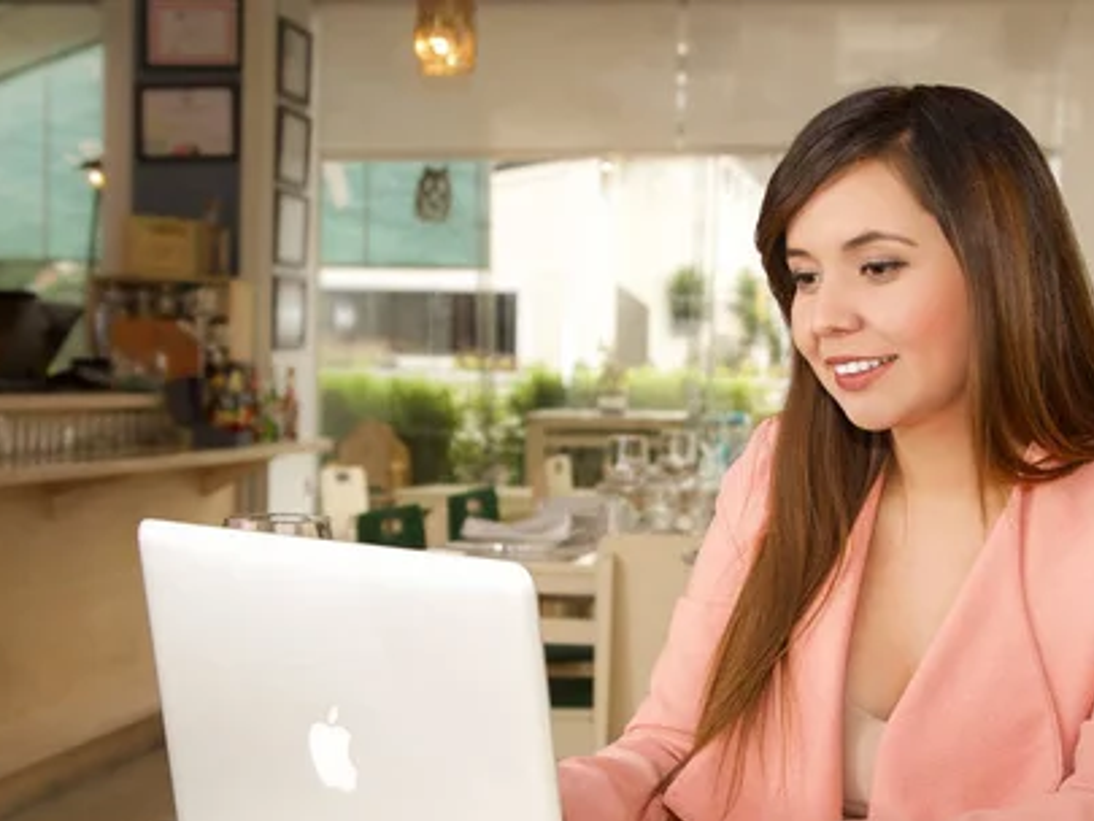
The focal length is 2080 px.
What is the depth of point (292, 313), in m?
10.062
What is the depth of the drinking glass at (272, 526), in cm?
134.4
